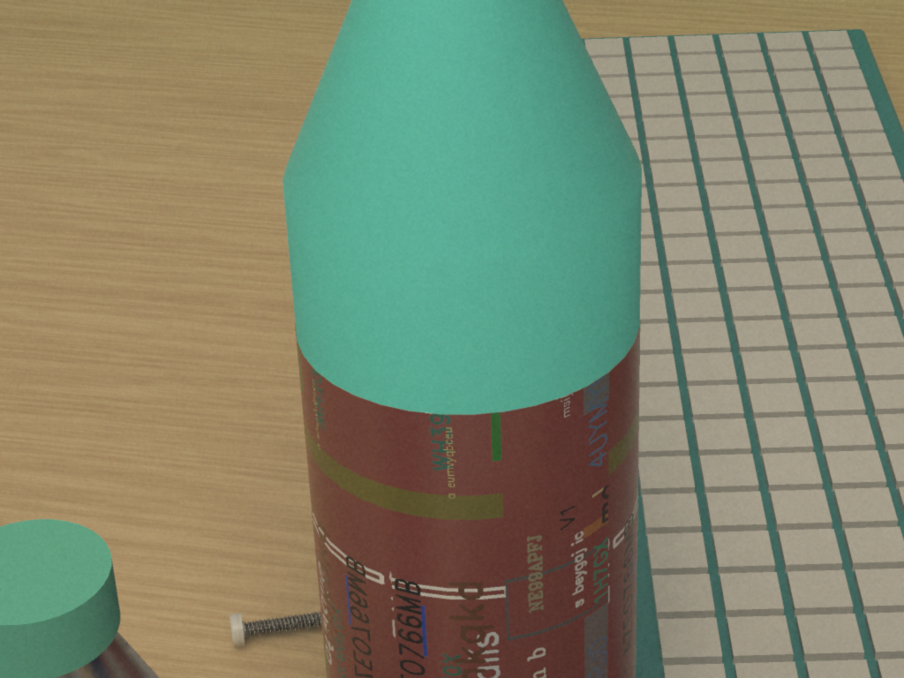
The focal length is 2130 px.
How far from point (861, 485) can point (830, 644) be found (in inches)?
2.96

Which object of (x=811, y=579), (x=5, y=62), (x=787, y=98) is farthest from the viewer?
(x=5, y=62)

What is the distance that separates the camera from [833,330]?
0.705 meters

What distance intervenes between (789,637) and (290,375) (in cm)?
22.3

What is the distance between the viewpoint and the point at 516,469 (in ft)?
1.463

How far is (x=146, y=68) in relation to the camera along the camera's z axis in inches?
37.10

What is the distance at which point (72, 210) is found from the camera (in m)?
0.834

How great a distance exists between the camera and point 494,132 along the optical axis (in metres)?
0.414

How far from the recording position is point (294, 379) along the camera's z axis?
0.727 meters

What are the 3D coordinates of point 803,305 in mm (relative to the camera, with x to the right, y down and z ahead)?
(119, -11, 718)

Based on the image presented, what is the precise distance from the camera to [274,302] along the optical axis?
771 millimetres

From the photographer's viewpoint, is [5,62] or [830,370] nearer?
[830,370]

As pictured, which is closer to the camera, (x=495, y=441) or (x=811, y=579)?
(x=495, y=441)

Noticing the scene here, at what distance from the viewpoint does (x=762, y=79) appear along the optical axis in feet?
2.841

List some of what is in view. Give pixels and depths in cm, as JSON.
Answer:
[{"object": "keyboard", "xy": [767, 353], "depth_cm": 69.4}]

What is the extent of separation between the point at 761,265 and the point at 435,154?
1.135ft

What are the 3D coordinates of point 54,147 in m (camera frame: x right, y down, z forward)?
(-0.165, -0.079, 0.880)
